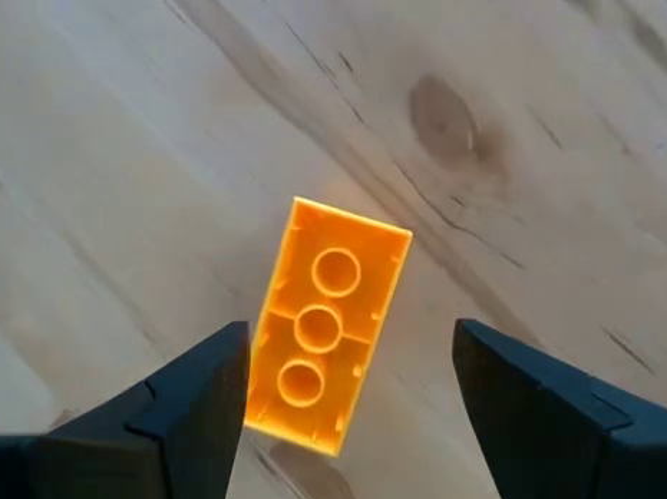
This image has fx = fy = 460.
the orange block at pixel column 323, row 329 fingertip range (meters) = 0.015
